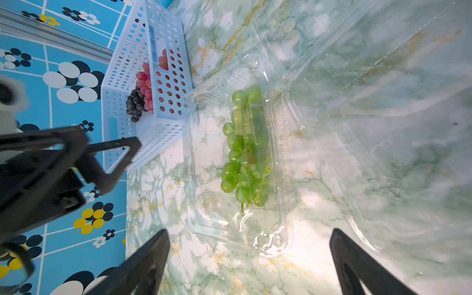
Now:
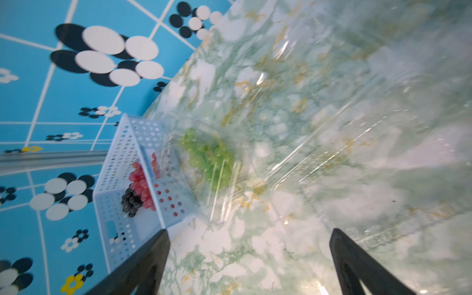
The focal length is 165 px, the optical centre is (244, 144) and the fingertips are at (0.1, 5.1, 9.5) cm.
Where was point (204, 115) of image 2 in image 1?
[227, 9]
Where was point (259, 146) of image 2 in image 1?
[282, 47]
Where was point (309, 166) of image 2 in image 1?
[342, 72]
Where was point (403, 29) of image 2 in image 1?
out of view
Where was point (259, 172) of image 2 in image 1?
[275, 79]
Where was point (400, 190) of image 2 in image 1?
out of view
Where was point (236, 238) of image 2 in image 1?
[228, 153]
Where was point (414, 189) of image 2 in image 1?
out of view
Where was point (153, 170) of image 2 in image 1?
[159, 65]
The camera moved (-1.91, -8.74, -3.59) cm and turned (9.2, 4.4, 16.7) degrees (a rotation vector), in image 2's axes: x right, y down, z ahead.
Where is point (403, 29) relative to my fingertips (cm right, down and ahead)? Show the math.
Match in image 1: out of view, so can't triangulate
Depth by eye ≈ 16.3 cm
Right of the camera ≈ 15.7 cm
Down from the camera ≈ -10.7 cm
From the fingertips = (right, down, depth) - fingertips = (15.7, -10.7, 16.3) - (0.1, 5.1, 9.5) = (15.6, -15.8, 6.8) cm
Would the fingertips close on that exact spot? no
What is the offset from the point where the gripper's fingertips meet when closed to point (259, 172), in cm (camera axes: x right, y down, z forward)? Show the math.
Match in image 1: (275, 79)
Lens distortion: small, but non-square pixels can throw off triangulation
Depth by eye ≈ 25.3 cm
Right of the camera ≈ 2.3 cm
Down from the camera ≈ 4.0 cm
From the fingertips = (right, down, depth) - fingertips = (2.3, 4.0, 25.3) - (0.1, 5.1, 9.5) = (2.2, -1.1, 15.8) cm
Would the fingertips close on that exact spot? no
